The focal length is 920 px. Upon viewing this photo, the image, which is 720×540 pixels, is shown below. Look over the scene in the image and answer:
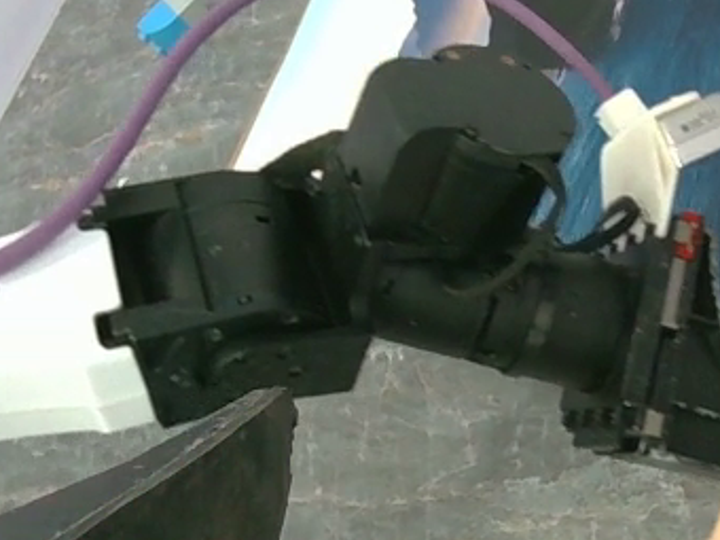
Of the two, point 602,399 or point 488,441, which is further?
point 488,441

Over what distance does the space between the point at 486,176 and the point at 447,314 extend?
6.6cm

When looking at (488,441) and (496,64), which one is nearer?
(496,64)

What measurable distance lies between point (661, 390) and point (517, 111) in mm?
130

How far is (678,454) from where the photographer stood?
0.35m

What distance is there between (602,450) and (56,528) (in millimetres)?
304

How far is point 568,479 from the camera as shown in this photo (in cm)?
45.7

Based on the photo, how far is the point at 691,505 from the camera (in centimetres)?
41.6

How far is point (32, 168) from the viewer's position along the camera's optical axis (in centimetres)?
82.1

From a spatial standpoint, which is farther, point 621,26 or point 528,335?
point 621,26

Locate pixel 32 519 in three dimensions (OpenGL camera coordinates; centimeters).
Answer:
(-3.1, -2.5, -9.9)

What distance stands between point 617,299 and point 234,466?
258mm

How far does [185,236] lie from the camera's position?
0.33m

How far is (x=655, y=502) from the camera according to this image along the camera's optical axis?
42.7 centimetres

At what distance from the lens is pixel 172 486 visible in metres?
0.11

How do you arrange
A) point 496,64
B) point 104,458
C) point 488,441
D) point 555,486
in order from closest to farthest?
point 496,64 → point 555,486 → point 488,441 → point 104,458

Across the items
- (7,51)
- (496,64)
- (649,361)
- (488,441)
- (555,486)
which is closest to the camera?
(496,64)

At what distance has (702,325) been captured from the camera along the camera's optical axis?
1.208 feet

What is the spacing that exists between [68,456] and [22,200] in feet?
0.81

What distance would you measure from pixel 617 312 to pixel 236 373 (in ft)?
0.48

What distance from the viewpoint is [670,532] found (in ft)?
1.37

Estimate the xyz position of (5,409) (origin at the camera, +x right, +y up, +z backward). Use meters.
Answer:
(-0.107, -0.044, -0.314)

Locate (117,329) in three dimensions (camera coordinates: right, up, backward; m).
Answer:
(-0.072, -0.019, -0.307)
